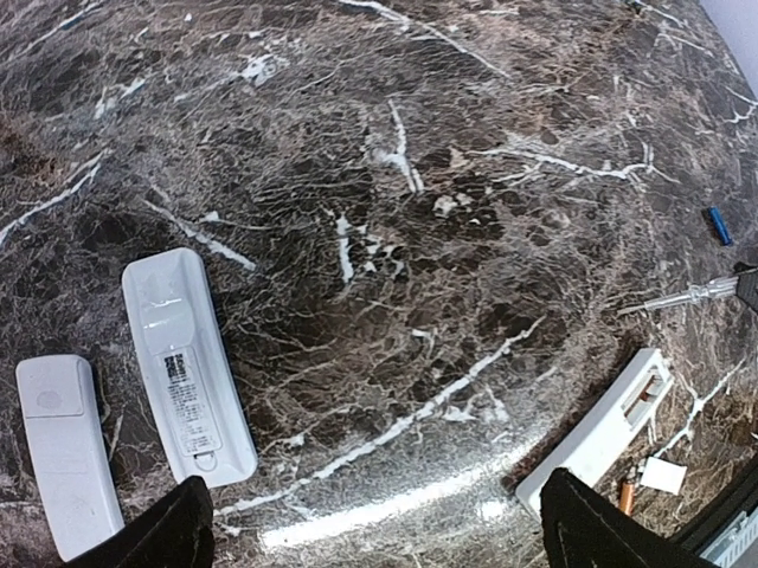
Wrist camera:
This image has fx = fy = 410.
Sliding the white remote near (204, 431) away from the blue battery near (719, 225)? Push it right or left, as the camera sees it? left
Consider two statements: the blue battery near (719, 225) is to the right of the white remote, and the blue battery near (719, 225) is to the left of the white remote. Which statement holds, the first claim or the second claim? the first claim
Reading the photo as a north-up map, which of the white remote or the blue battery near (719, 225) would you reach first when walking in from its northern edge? the blue battery
